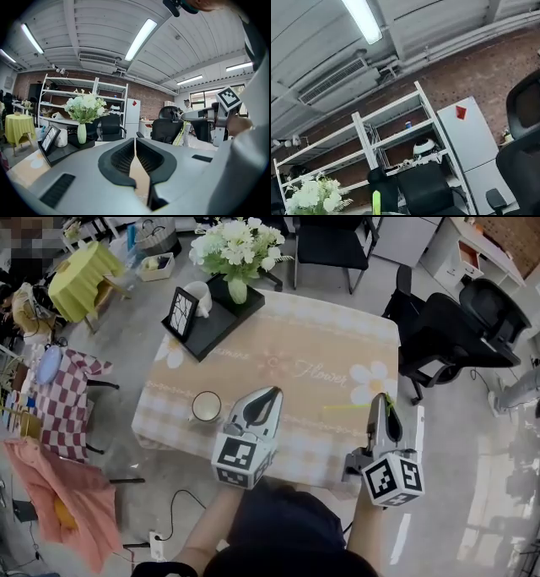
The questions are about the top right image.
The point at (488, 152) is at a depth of 1.77 m.
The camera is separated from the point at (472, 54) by 2.86 m.
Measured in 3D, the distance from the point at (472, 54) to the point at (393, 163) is 2.48 m.
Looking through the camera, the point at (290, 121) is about 2.90 m away.
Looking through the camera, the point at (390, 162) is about 2.40 m away.
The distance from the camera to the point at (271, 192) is 2.18 m.
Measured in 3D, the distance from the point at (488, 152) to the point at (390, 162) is 1.48 m.
